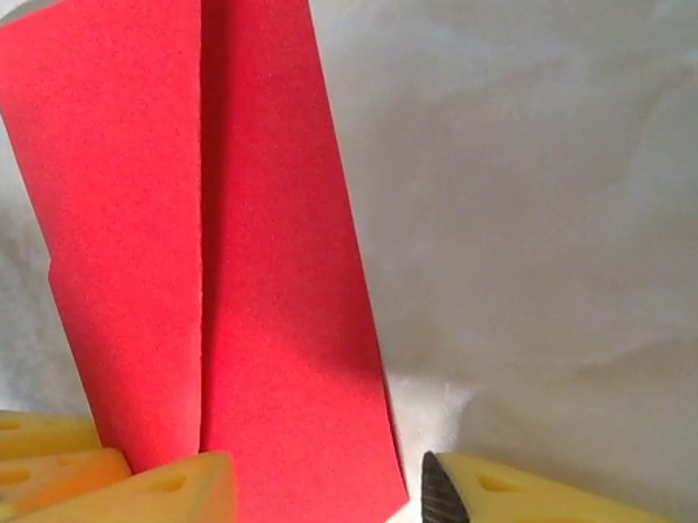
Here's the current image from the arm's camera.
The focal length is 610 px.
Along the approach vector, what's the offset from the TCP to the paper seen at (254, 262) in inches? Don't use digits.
One inch.
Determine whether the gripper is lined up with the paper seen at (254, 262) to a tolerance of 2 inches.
Yes.
